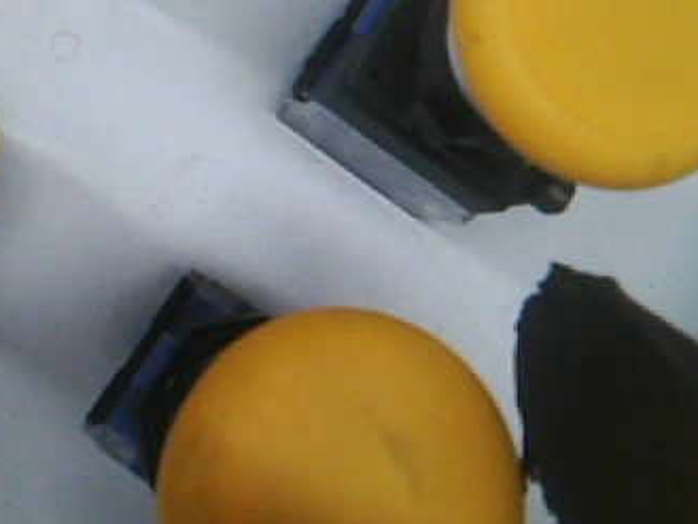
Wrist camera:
Seen from the gripper's frame, the fingertips reach the yellow button at (612, 15) by moving 46 mm to the right, 40 mm up and 17 mm forward.
